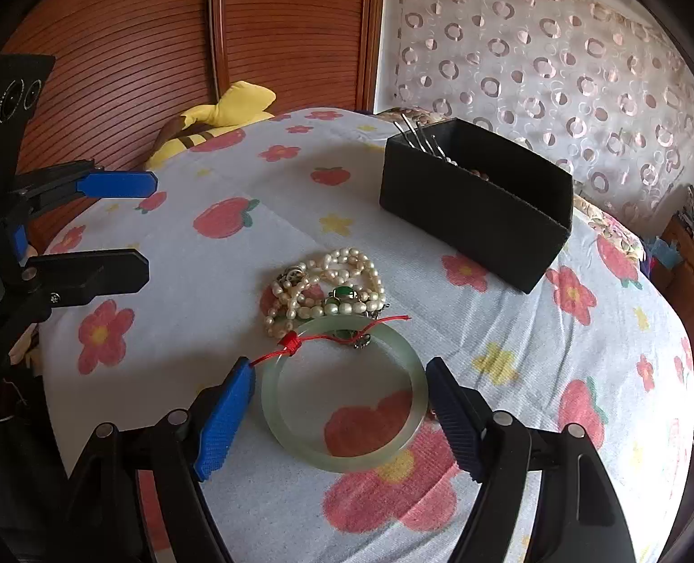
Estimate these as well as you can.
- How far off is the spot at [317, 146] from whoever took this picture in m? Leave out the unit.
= 0.280
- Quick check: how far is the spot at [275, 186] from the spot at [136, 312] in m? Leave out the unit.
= 0.149
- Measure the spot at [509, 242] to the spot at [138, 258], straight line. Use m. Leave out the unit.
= 0.185
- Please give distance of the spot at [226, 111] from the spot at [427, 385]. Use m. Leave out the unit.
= 0.684
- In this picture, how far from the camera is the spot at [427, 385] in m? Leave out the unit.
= 0.110
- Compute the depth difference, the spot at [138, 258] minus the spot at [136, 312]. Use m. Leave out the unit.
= -0.055
